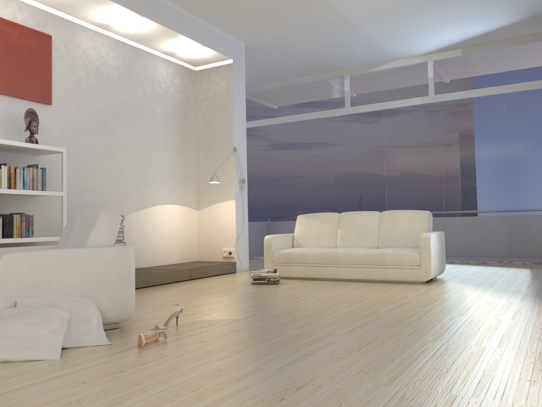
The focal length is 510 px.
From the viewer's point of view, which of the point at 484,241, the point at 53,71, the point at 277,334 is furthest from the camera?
the point at 484,241

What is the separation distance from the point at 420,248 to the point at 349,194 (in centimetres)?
898

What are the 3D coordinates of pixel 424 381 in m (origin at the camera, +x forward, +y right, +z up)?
(2.26, 0.68, -0.79)

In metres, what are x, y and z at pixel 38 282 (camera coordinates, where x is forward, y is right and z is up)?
(3.16, -1.44, -0.49)

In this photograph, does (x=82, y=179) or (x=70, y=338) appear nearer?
(x=70, y=338)

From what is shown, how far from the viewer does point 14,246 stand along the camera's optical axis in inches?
209

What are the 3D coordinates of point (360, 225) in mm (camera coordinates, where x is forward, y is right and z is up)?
(6723, 1181, -284)

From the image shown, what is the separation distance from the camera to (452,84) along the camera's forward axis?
15.9m

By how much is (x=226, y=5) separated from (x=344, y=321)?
4689mm

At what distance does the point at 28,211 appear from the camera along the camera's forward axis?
5.47 m

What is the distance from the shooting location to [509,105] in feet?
27.0

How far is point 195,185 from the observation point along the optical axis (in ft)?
26.2

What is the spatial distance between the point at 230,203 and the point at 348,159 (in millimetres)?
7652

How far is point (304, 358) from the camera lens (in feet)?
8.82

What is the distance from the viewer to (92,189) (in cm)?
623

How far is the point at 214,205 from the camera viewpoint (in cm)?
786

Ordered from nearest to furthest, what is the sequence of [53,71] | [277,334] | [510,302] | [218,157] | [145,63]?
[277,334] → [510,302] → [53,71] → [145,63] → [218,157]

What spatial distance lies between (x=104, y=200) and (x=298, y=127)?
8853mm

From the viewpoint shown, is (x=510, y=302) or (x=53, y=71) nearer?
(x=510, y=302)

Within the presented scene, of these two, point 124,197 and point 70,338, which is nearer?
point 70,338

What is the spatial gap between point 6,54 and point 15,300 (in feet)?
10.8

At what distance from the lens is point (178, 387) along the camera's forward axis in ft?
7.42

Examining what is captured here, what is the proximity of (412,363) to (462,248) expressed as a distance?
646 cm
